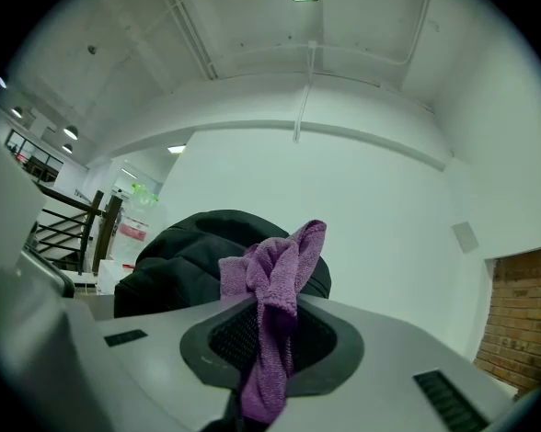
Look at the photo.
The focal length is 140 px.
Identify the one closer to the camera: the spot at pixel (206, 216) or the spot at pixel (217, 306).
the spot at pixel (217, 306)
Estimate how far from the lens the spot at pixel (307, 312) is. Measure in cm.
6.6 centimetres
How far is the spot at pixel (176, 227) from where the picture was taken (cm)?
19.4 centimetres
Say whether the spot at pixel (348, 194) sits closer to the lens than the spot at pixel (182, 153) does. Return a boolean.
true
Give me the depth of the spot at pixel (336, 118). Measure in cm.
88.7 centimetres
